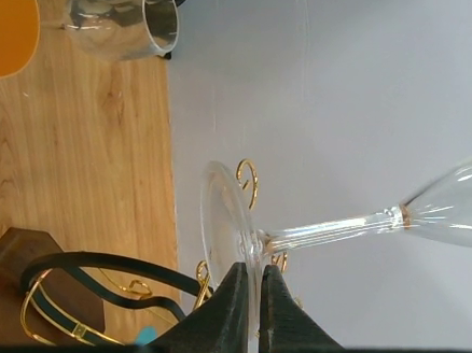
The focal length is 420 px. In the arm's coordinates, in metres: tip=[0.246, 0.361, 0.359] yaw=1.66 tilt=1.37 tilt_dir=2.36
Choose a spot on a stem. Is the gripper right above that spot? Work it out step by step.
Stem: at (389, 220)
Where the gripper would land: left of the image
Gap right in the image ≈ 0.053 m
Gap up in the image ≈ 0.012 m
Image right, in the arm's axes = (cos(yaw), sin(yaw)) = (cos(1.66), sin(1.66)) = (-0.089, 0.996)
Image up, in the arm's axes = (-sin(yaw), cos(yaw)) = (-0.996, -0.089)
Move = gap right * image right + gap up * image up = 0.053 * (-0.089, 0.996) + 0.012 * (-0.996, -0.089) = (-0.017, 0.052) m
New position = tip + move = (0.246, 0.361) + (-0.017, 0.052) = (0.229, 0.413) m
Length of the move = sqrt((-0.017)^2 + 0.052^2) = 0.055 m
Lined up (within 0.02 m)? 0.055 >= 0.02, so no
